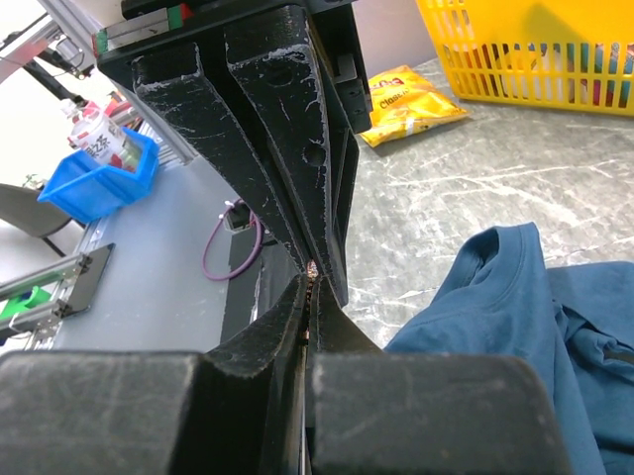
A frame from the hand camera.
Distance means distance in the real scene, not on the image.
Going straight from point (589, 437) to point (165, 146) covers 40.9 in.
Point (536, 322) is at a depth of 11.3 in.
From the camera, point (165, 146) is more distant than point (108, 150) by 7.0 in.
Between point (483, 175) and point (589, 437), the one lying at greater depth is point (483, 175).
